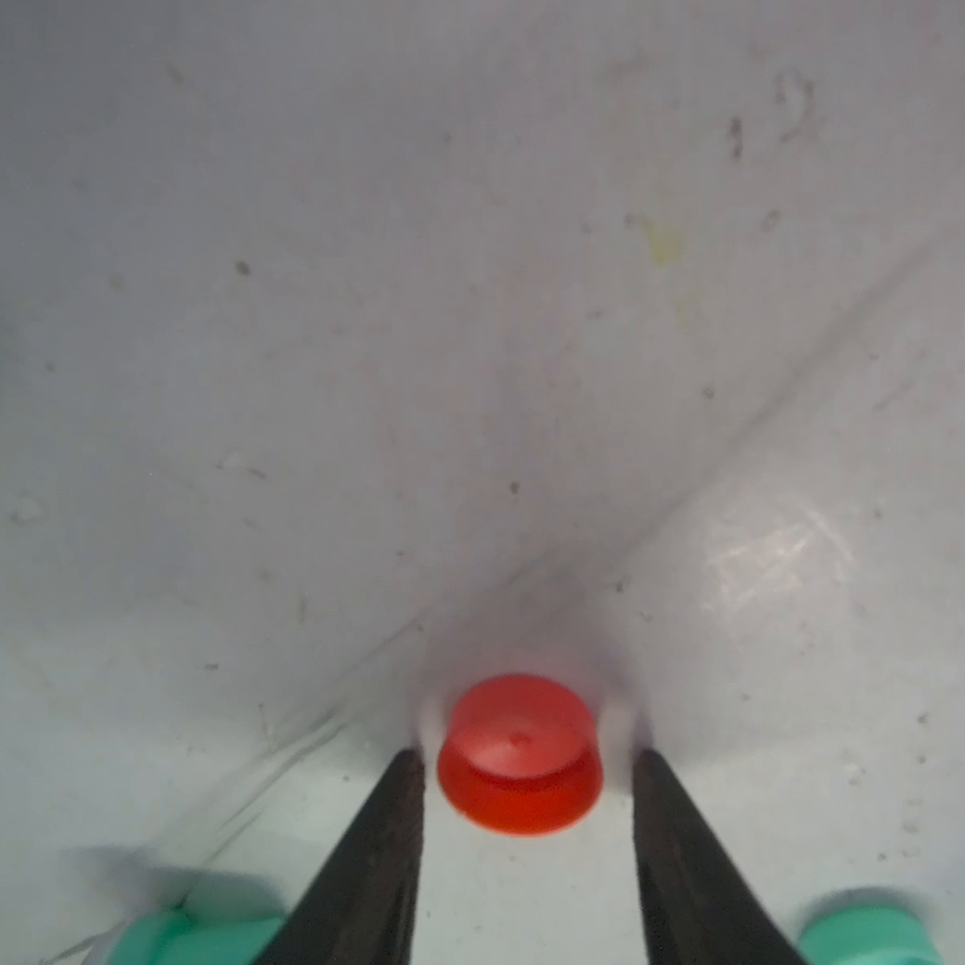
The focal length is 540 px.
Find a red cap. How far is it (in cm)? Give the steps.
Position in the image: (522, 775)
Edge pixels: (520, 675), (520, 835)
Size in pixels = 835 − 675 = 160 px
Real size ≈ 2.6 cm
Depth = focal length × real size / size in pixels = 540 × 2.6 / 160 = 8.8 cm
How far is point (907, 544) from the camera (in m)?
0.077
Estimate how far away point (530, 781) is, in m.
0.092
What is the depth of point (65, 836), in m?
0.109
